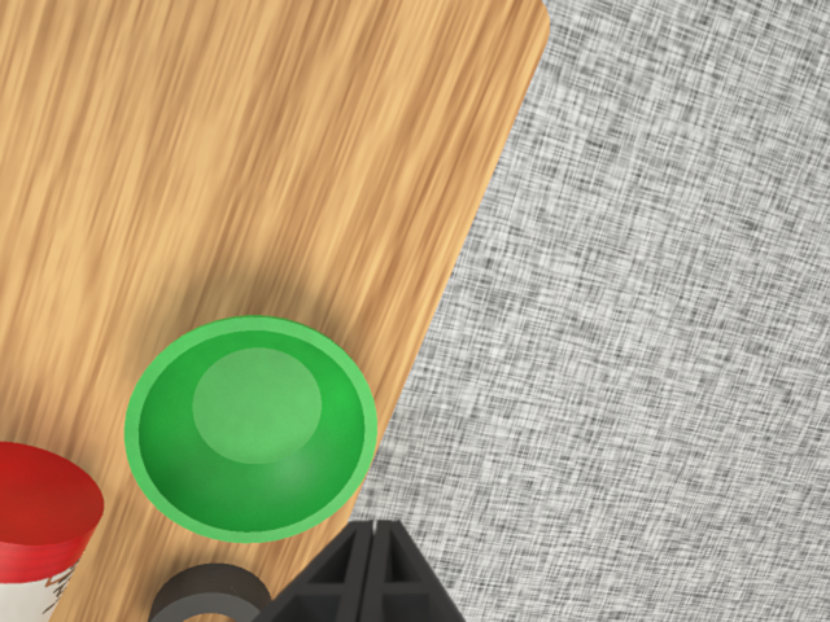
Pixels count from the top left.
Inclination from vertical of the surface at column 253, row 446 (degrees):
90
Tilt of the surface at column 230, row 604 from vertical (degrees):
90
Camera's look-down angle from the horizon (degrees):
71
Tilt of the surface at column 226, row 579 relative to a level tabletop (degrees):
90
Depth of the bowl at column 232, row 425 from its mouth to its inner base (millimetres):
25
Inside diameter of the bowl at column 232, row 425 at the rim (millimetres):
79
